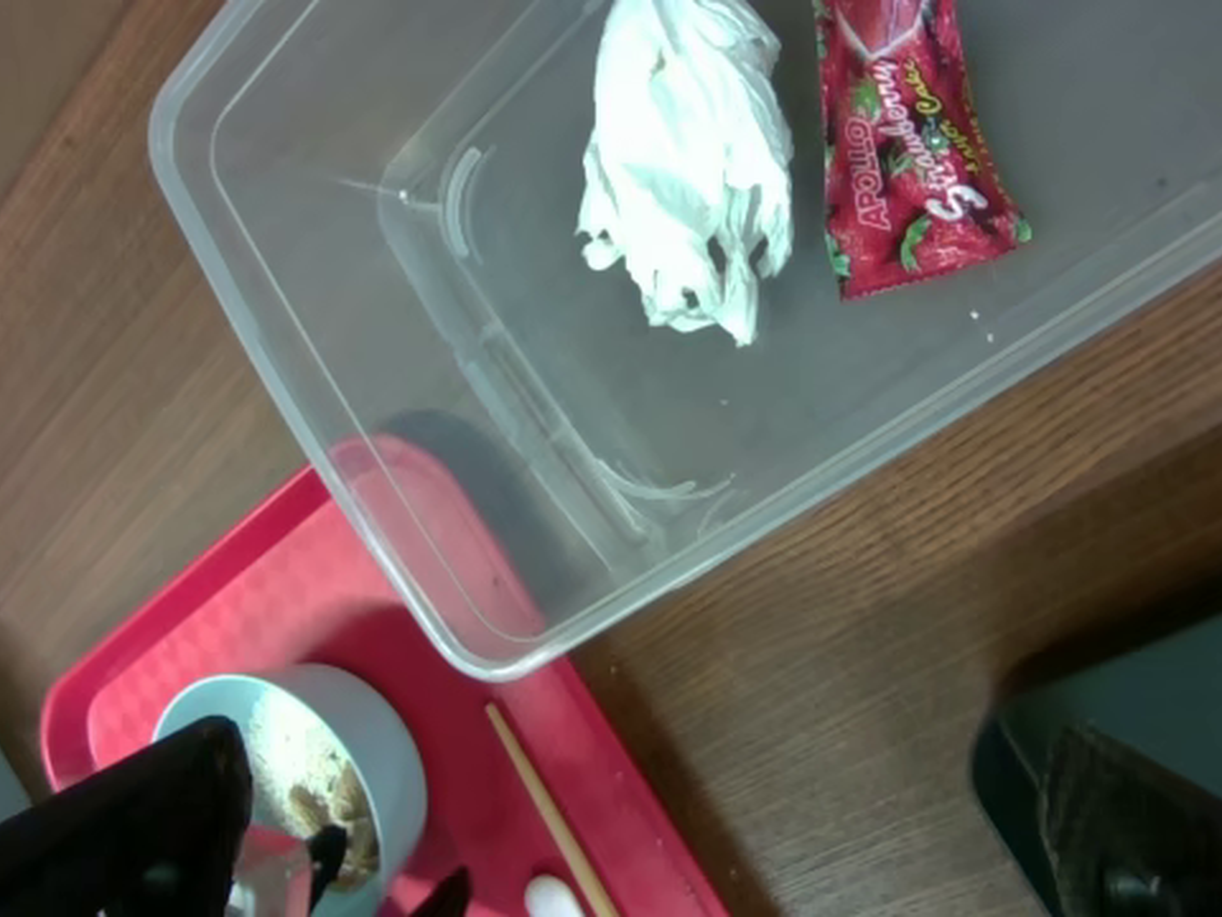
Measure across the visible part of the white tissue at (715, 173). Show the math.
Actual size ≈ 6.2 cm
Edge pixels: (586, 173), (787, 173)
Apparent size = 787 - 586 = 201 px
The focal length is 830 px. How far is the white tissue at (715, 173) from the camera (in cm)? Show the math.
Depth = focal length * actual size / apparent size = 830 * 6.2 / 201 = 25.6 cm
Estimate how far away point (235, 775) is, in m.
0.092
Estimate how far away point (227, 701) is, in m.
0.342
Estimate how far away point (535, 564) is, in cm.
30.1
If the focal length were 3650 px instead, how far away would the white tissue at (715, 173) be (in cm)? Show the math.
Depth = focal length * actual size / apparent size = 3650 * 6.2 / 201 = 112.6 cm
